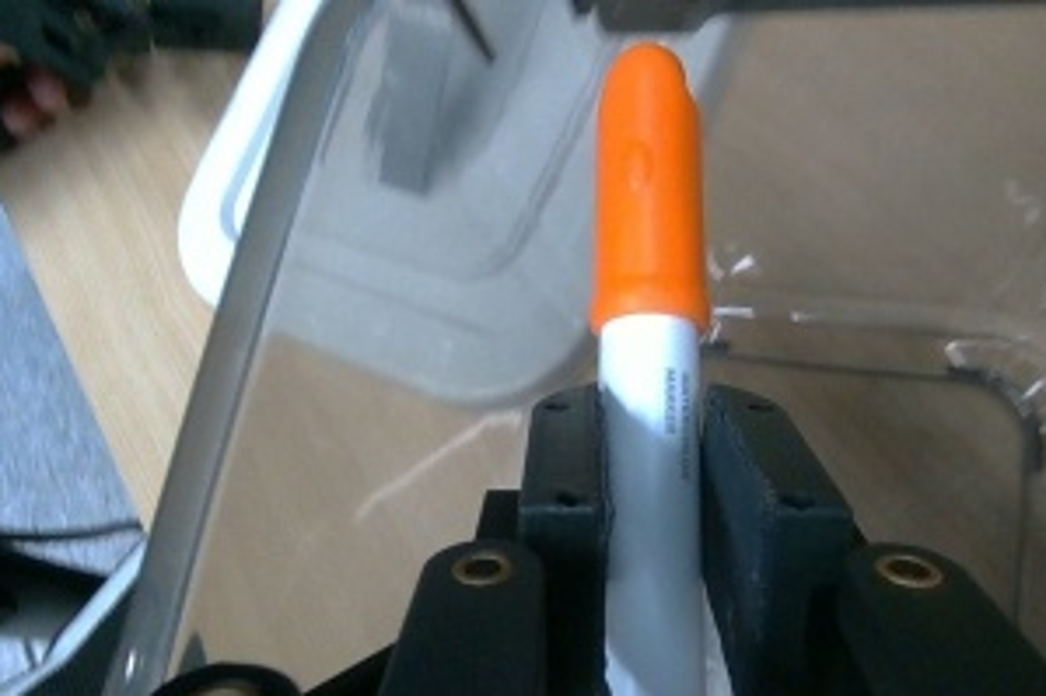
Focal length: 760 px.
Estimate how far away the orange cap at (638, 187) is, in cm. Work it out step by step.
True size: about 1.4 cm
Edges: (596, 187), (701, 187)
Size in the image = 701 - 596 = 105 px
Depth = focal length * true size / size in the image = 760 * 1.4 / 105 = 10.1 cm
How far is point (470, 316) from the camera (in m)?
0.237
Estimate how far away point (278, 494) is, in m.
0.251
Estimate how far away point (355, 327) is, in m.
0.249
